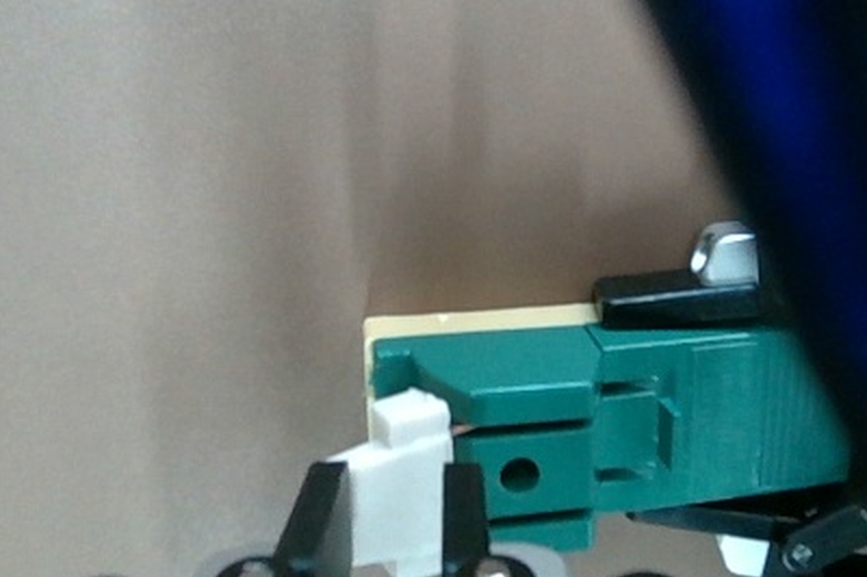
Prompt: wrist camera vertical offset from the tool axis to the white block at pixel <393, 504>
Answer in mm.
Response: up 3

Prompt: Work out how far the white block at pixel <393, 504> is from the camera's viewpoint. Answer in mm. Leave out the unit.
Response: 163

